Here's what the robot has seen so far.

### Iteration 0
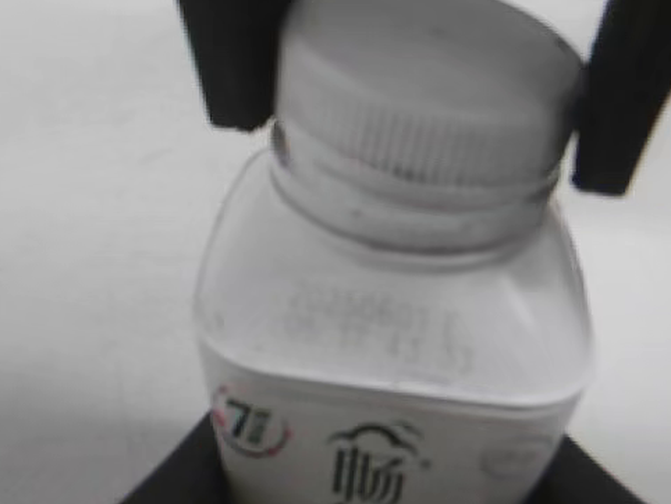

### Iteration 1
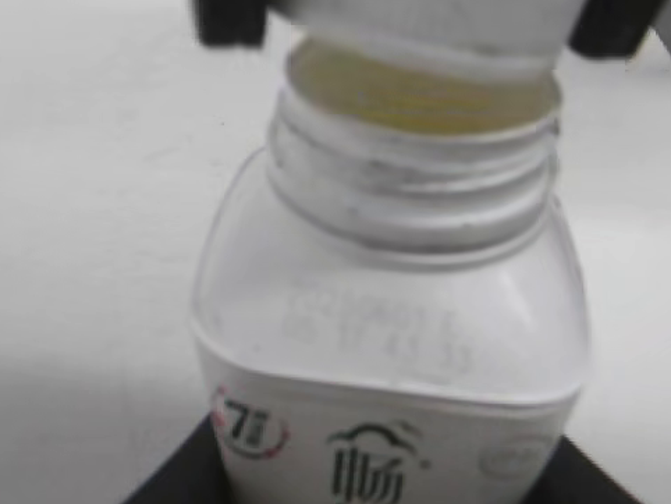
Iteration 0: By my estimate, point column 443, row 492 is 3 inches from the camera.
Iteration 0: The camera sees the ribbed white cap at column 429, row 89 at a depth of 3 inches.
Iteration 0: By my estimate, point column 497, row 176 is 3 inches from the camera.
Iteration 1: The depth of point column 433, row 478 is 3 inches.
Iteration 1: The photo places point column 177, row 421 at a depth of 7 inches.
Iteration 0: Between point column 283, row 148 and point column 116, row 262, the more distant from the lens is point column 116, row 262.
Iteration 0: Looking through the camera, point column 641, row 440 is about 7 inches away.
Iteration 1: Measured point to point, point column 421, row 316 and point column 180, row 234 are 7 inches apart.
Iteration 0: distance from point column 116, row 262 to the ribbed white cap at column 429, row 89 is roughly 7 inches
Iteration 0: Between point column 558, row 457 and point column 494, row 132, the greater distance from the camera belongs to point column 558, row 457.
